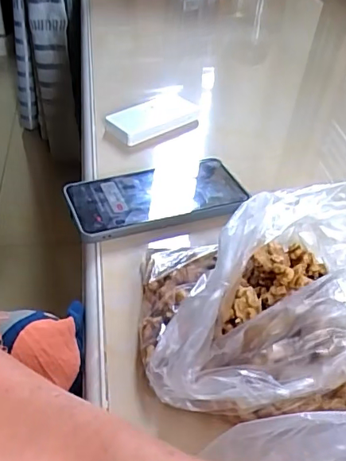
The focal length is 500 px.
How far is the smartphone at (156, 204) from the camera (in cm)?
45.6
